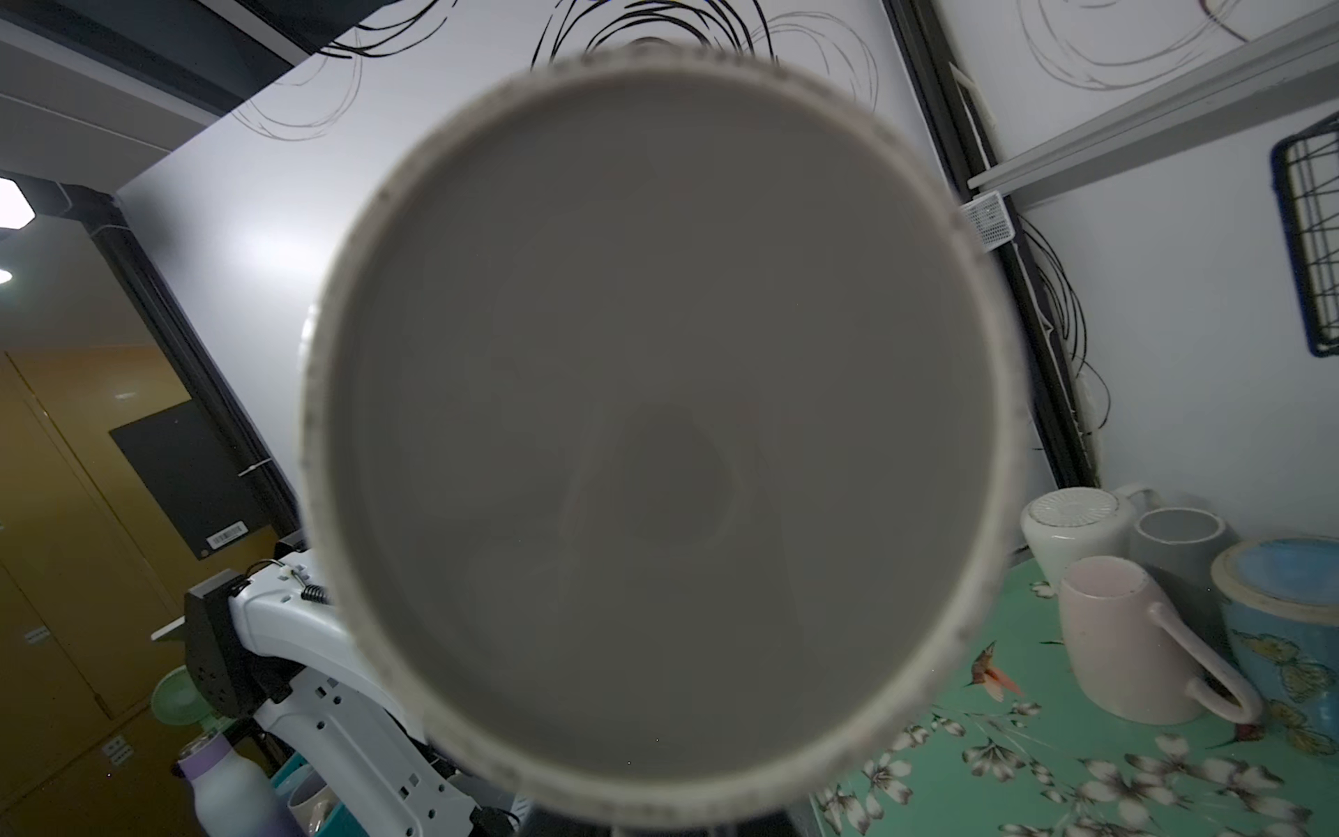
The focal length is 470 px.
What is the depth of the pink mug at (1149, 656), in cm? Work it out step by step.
Actual size ≈ 9.8 cm
Opposite edges: (1097, 705), (1186, 623)
Size in pixels = √((1186 − 1097)² + (705 − 623)²) = 121 px
Distance from the camera = focal length × actual size ÷ size in pixels = 470 × 9.8 ÷ 121 = 38.1 cm
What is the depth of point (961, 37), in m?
0.54
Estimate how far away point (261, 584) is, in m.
0.34
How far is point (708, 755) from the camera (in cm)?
5.7
